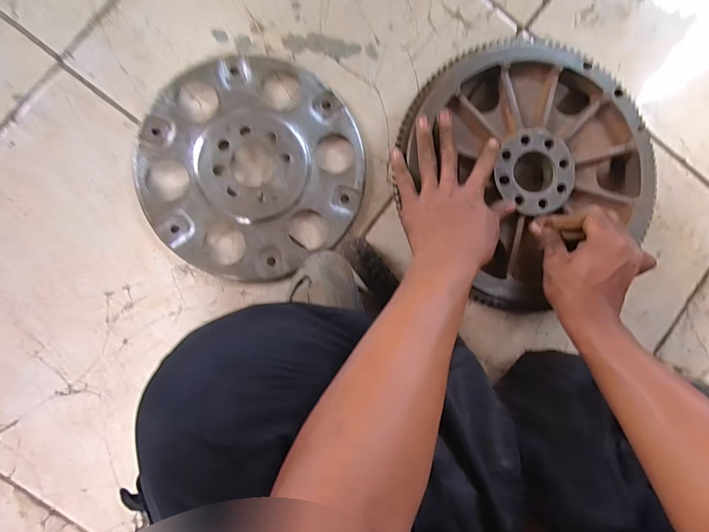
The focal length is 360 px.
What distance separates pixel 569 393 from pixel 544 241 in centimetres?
16.4

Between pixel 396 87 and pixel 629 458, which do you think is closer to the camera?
pixel 629 458

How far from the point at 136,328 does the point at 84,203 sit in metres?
0.157

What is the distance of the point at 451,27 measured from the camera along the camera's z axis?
1.519 feet

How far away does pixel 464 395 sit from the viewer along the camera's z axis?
351 mm

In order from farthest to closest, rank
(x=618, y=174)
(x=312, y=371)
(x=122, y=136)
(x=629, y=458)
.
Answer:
(x=618, y=174) > (x=122, y=136) > (x=629, y=458) > (x=312, y=371)

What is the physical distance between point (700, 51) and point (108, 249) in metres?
0.811

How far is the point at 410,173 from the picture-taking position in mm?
406

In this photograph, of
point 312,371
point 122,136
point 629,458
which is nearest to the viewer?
point 312,371

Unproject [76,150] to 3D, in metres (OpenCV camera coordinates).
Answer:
(-0.319, -0.133, 0.414)

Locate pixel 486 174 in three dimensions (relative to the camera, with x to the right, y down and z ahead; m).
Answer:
(0.145, -0.100, 0.396)

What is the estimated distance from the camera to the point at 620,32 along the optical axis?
48.7 centimetres

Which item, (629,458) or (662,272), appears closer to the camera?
(629,458)

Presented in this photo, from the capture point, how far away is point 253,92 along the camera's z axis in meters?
0.428

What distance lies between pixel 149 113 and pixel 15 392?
349 mm

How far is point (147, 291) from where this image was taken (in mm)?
425

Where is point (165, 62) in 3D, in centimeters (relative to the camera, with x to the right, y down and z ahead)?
(-22.4, -24.0, 42.6)

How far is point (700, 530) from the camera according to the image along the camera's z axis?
9.79 inches

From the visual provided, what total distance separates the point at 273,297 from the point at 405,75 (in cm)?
32.6

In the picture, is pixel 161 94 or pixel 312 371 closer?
pixel 312 371

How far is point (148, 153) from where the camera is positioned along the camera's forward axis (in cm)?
41.6

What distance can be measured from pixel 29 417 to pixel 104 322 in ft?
0.418

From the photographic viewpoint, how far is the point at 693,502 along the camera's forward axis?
0.255m
